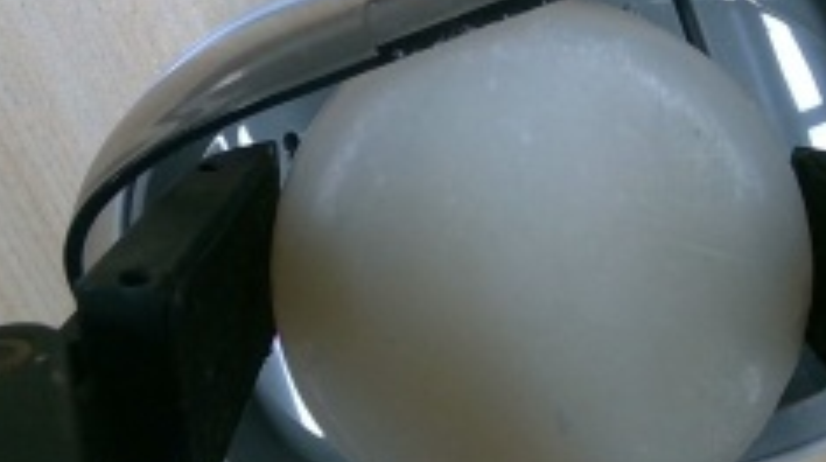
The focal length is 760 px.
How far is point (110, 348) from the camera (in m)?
0.07
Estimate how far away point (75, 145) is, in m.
0.15
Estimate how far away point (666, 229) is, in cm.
7.7
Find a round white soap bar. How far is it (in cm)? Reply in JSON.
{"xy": [544, 246], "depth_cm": 7.7}
